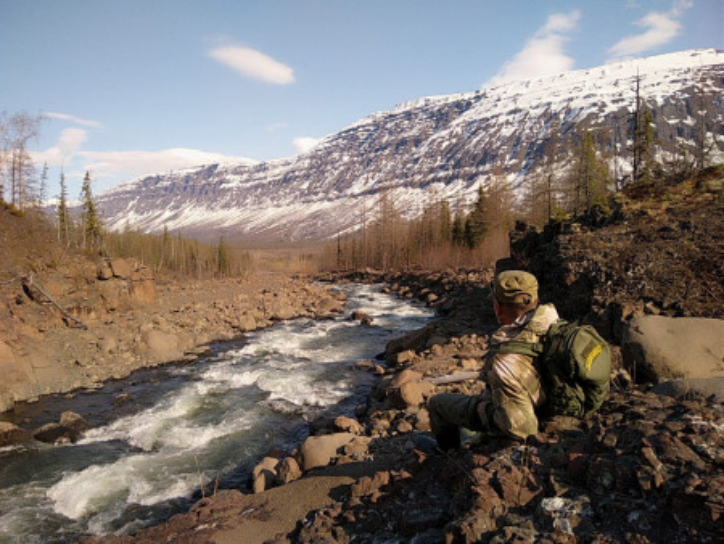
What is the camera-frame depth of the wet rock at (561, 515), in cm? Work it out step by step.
Edge pixels: (536, 513), (593, 513)
Real span across the line of sight ≈ 37.8 cm
Apparent span = 593 - 536 = 57 px
Focal length ≈ 430 px
Distance from the camera = focal length · real span / apparent span = 430 · 37.8 / 57 = 285.2 cm
